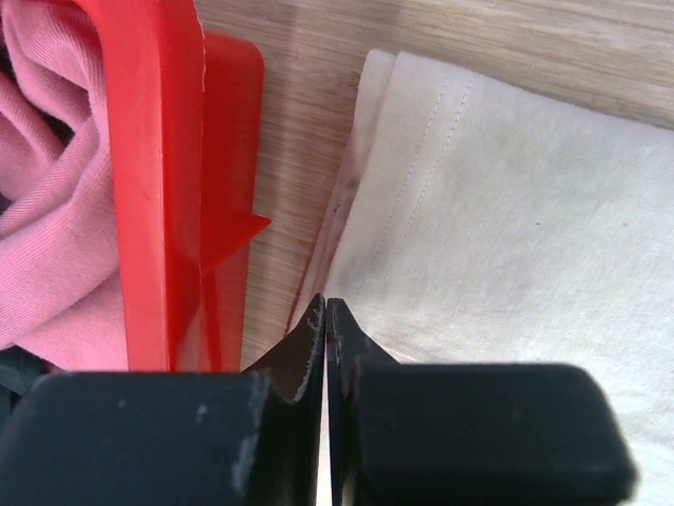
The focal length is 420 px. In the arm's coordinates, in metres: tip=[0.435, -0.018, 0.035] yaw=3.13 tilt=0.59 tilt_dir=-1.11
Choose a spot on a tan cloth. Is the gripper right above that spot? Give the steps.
Tan cloth: at (507, 234)
Where the gripper would land: (343, 283)
Offset right in the picture ≈ 0.059 m
Offset up in the picture ≈ 0.027 m
Picture right, in the arm's axes = (cos(yaw), sin(yaw)) = (cos(3.13), sin(3.13)) = (-1.000, 0.012)
Picture up, in the arm's axes = (-sin(yaw), cos(yaw)) = (-0.012, -1.000)
Move = offset right × picture right + offset up × picture up = 0.059 × (-1.000, 0.012) + 0.027 × (-0.012, -1.000) = (-0.059, -0.026) m
Target = tip + move = (0.435, -0.018) + (-0.059, -0.026) = (0.376, -0.044) m
Distance to move = √((-0.059)² + (-0.026)²) = 0.064 m
Lined up (within 0.02 m)? 0.064 ≥ 0.02, so no
